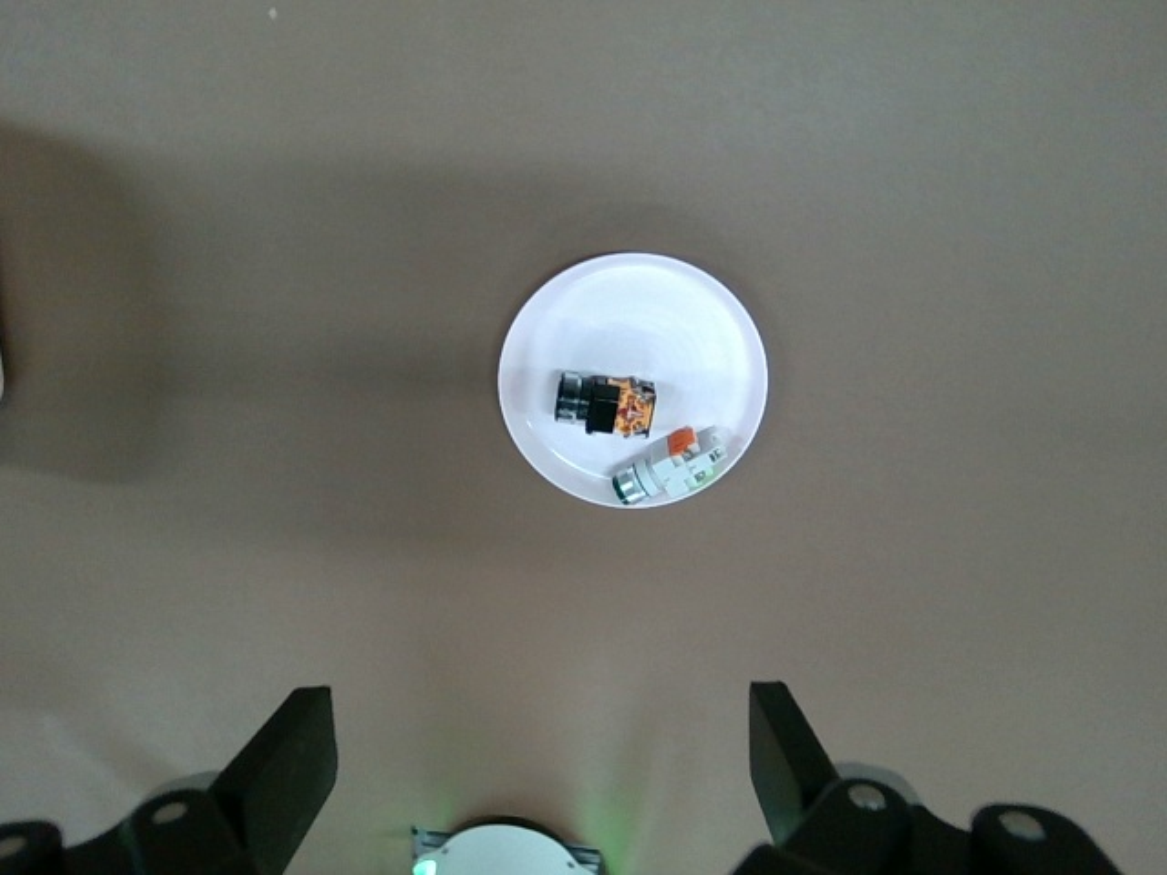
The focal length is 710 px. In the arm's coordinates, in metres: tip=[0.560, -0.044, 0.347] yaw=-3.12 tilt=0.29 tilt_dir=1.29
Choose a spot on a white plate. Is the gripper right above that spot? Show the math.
White plate: at (629, 314)
Where the gripper would land: (610, 332)
Gap right in the picture ≈ 0.013 m
Gap up in the picture ≈ 0.012 m
Picture right, in the arm's axes = (cos(yaw), sin(yaw)) = (cos(-3.12), sin(-3.12)) = (-1.000, -0.022)
Picture up, in the arm's axes = (-sin(yaw), cos(yaw)) = (0.022, -1.000)
Move = gap right * picture right + gap up * picture up = 0.013 * (-1.000, -0.022) + 0.012 * (0.022, -1.000) = (-0.013, -0.012) m
Goal = tip + move = (0.560, -0.044) + (-0.013, -0.012) = (0.547, -0.056) m
Length of the move = sqrt((-0.013)^2 + (-0.012)^2) = 0.018 m
Lined up (within 0.02 m)? 0.018 < 0.02, so yes
